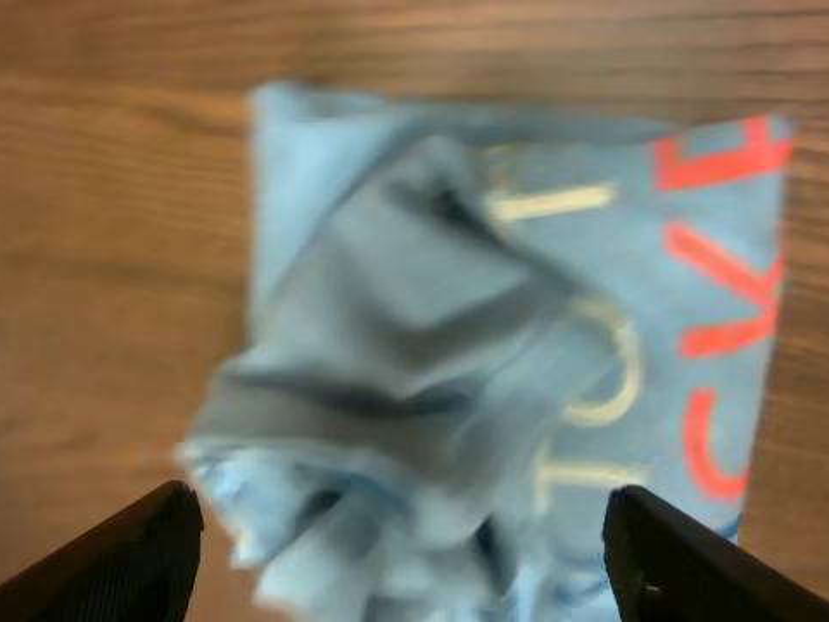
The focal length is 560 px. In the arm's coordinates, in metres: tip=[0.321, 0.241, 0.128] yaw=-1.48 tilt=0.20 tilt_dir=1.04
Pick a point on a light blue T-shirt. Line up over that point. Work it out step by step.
Light blue T-shirt: pixel (510, 296)
Spot straight below the gripper: (448, 333)
Error right in the picture ≈ 0.019 m
Error up in the picture ≈ 0.011 m
Picture right, in the arm's axes = (cos(yaw), sin(yaw)) = (cos(-1.48), sin(-1.48)) = (0.091, -0.996)
Picture up, in the arm's axes = (-sin(yaw), cos(yaw)) = (0.996, 0.091)
Move = error right × picture right + error up × picture up = 0.019 × (0.091, -0.996) + 0.011 × (0.996, 0.091) = (0.013, -0.018) m
Target = tip + move = (0.321, 0.241) + (0.013, -0.018) = (0.334, 0.223) m
Distance to move = √(0.013² + (-0.018)²) = 0.022 m
Lined up to begin with (within 0.02 m)? 0.022 ≥ 0.02, so no
